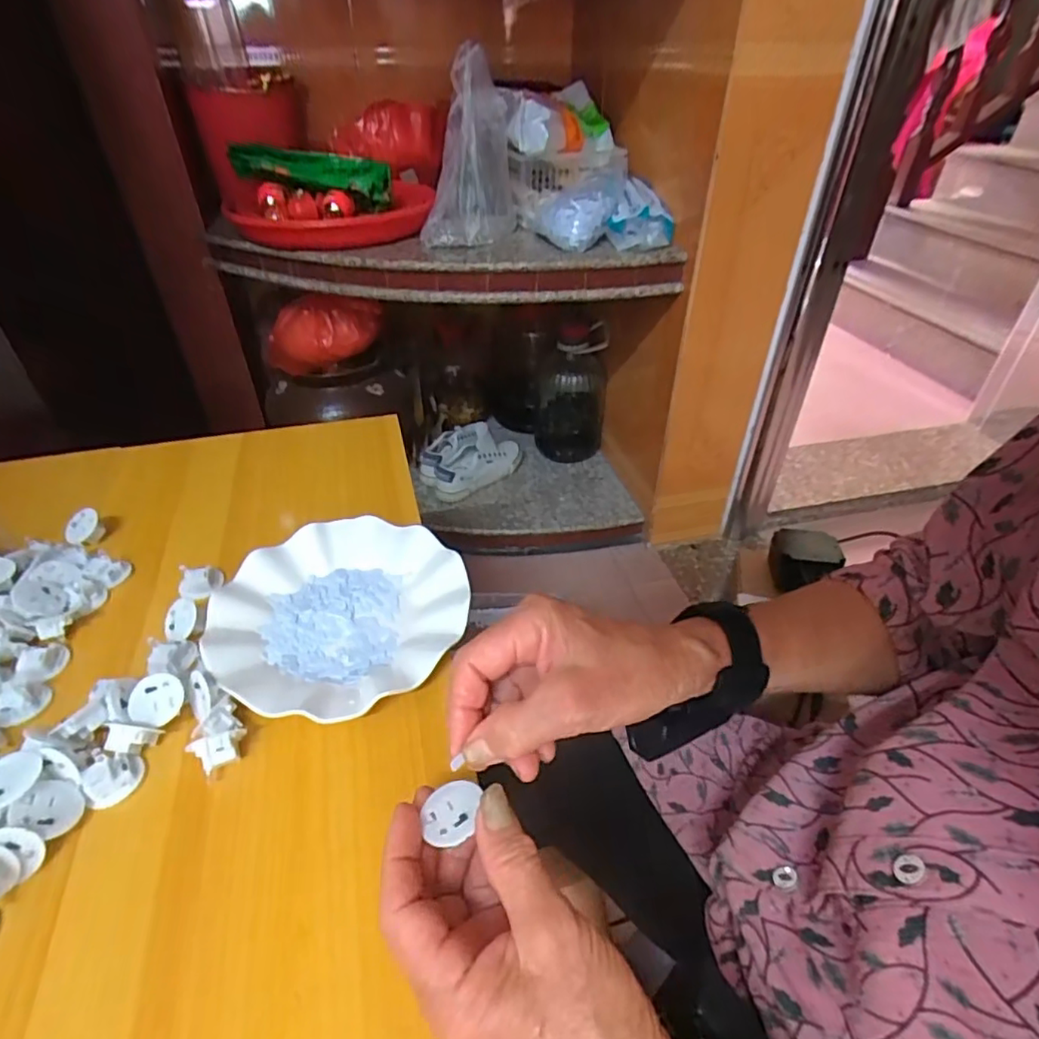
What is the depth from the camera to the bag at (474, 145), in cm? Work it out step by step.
Opposite edges: (478, 43), (440, 247)
Real span parallel to the image plane ~ 31.6 cm
Apparent span = sqrt((478 - 440)**2 + (247 - 43)**2) = 208 px
Focal length ~ 590 px
Depth = focal length * real span / apparent span = 590 * 31.6 / 208 = 89.6 cm
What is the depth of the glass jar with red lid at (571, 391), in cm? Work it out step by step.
Opposite edges: (577, 319), (565, 464)
Real span parallel to the image plane ~ 33.5 cm
Apparent span = sqrt((577 - 565)**2 + (464 - 319)**2) = 145 px
Depth = focal length * real span / apparent span = 590 * 33.5 / 145 = 136.3 cm
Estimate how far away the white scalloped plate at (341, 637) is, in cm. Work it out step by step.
Opposite edges: (205, 618), (468, 618)
Real span parallel to the image plane ~ 19.5 cm
Apparent span = 468 - 205 = 263 px
Depth = focal length * real span / apparent span = 590 * 19.5 / 263 = 43.7 cm
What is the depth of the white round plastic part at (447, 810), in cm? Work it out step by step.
Opposite edges: (451, 781), (451, 848)
Real span parallel to the image plane ~ 3.2 cm
Apparent span = 848 - 781 = 67 px
Depth = focal length * real span / apparent span = 590 * 3.2 / 67 = 28.2 cm
